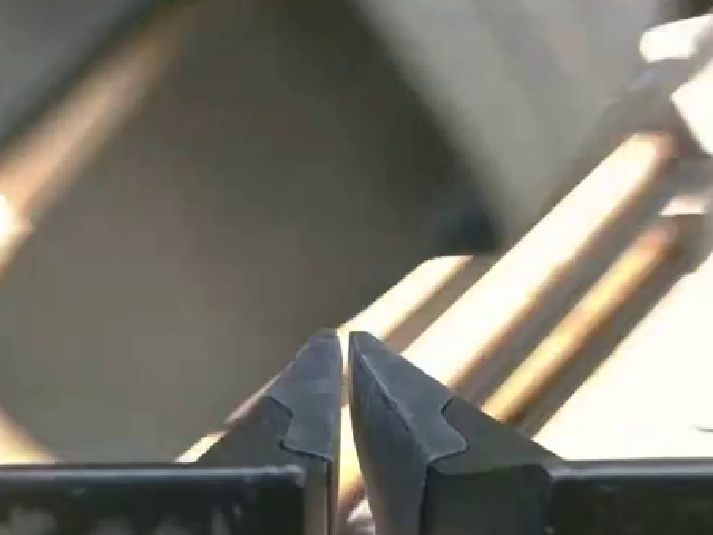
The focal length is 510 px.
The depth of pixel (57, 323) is 264 mm.
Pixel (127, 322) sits 275 mm from the camera.
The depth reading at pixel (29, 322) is 260 mm.
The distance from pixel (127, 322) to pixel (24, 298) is 54 mm.
